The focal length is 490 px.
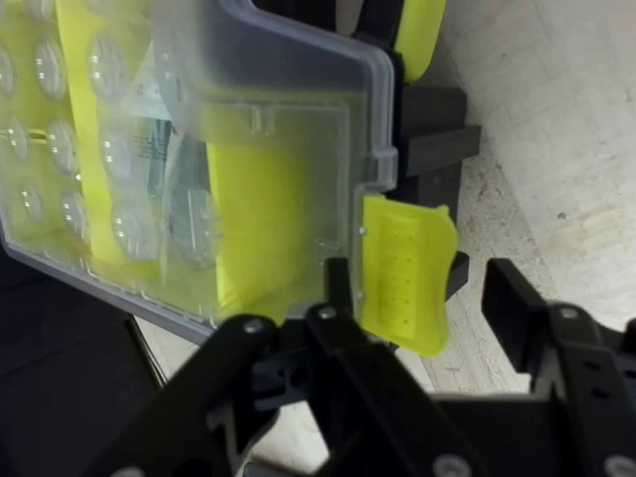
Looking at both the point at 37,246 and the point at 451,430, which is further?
the point at 37,246

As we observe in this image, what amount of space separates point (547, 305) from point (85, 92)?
0.24m

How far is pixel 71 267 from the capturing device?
0.31 metres

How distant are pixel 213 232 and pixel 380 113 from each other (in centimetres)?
10.7

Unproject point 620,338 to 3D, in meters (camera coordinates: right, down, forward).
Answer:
(0.079, 0.026, 0.125)

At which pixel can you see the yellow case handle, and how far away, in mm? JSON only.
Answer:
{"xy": [417, 36], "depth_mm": 186}

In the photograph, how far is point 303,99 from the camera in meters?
0.17

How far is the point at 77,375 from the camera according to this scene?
0.42 m

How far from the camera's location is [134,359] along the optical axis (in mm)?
476

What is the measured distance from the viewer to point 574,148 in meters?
0.22

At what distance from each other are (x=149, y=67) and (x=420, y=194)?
0.14 meters

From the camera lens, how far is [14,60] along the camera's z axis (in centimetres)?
29.0

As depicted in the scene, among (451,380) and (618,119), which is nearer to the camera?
(618,119)

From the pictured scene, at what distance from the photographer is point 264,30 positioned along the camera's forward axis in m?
0.17

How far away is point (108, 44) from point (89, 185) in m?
0.08

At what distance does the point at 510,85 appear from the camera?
0.23 m

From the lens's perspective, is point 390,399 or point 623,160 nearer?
point 390,399

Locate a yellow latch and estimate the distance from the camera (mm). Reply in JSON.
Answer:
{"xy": [409, 277], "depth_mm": 152}

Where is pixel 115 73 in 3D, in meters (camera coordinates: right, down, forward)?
(-0.098, -0.080, 0.238)
